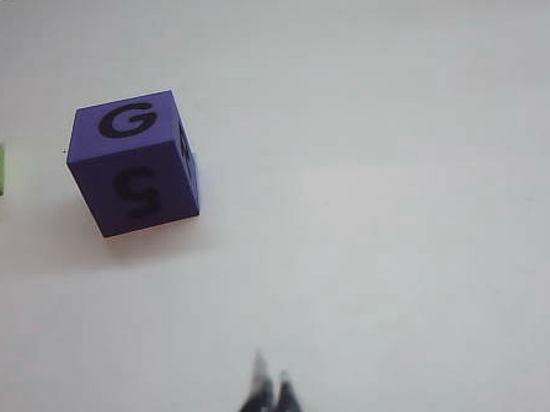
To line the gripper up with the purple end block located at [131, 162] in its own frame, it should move 89 mm left and 55 mm down.
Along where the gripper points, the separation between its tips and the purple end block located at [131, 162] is 170 mm.
